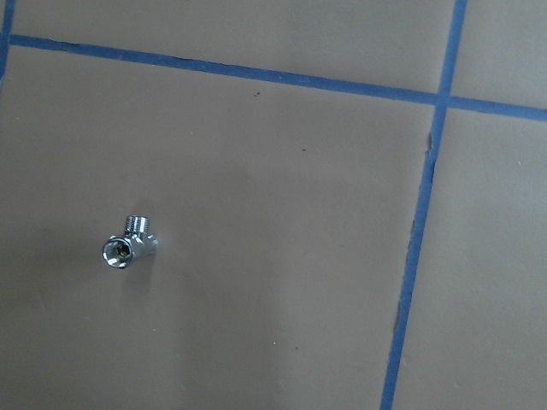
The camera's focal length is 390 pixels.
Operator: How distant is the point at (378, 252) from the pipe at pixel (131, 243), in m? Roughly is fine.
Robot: approximately 0.21 metres
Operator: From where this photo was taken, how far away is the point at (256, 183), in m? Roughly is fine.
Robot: approximately 0.36 metres
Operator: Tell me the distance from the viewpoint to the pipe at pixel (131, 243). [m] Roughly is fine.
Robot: approximately 0.31 metres
